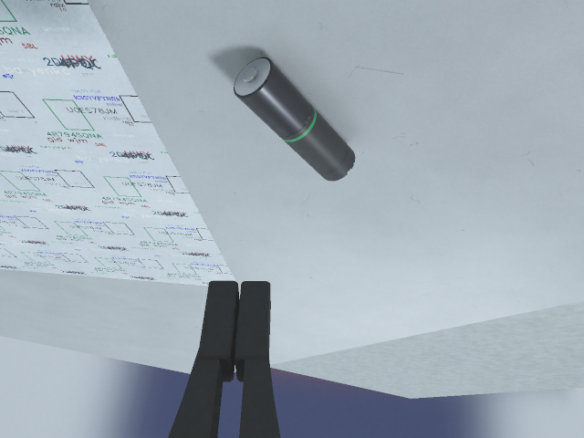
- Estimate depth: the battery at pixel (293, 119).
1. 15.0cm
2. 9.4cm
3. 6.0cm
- 1. 15.0cm
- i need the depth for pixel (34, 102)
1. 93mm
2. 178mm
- 2. 178mm
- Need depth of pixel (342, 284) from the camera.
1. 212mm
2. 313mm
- 2. 313mm
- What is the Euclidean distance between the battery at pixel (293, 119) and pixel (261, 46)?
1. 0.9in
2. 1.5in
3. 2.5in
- 1. 0.9in
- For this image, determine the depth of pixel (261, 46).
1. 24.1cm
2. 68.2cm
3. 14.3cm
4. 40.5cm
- 3. 14.3cm
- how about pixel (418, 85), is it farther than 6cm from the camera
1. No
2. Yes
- 2. Yes
